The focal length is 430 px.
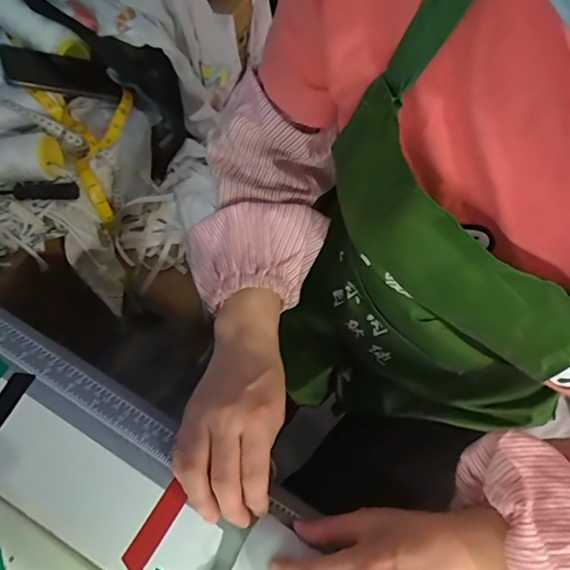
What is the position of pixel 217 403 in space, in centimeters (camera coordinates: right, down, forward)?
(-4.8, 8.6, 31.1)

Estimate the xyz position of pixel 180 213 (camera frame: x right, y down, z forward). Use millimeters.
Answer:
(-182, -125, 748)

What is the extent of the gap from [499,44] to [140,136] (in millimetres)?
586

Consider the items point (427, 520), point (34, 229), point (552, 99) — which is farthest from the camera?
point (34, 229)

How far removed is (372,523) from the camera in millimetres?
297

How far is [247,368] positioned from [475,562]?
195 mm

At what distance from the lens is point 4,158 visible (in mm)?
586

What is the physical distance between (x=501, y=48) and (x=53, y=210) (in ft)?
1.885

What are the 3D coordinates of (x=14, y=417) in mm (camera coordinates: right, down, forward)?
(-211, 103, 336)

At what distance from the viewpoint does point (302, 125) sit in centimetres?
35.6

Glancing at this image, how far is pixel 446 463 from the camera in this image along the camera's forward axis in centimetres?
50.8

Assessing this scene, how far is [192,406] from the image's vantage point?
0.329 metres

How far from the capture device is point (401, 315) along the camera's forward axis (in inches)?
15.34

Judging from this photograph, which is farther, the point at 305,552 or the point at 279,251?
the point at 279,251

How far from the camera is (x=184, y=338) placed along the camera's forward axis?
77.8cm

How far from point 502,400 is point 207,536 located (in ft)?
1.105

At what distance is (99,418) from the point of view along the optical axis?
339 millimetres

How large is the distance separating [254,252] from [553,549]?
293 mm

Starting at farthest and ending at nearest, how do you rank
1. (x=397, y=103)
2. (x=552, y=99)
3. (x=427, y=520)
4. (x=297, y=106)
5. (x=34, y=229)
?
(x=34, y=229)
(x=297, y=106)
(x=427, y=520)
(x=397, y=103)
(x=552, y=99)

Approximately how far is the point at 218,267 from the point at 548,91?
266mm

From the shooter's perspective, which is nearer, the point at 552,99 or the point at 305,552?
the point at 552,99

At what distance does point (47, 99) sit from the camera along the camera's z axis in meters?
0.610

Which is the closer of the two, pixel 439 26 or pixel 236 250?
pixel 439 26
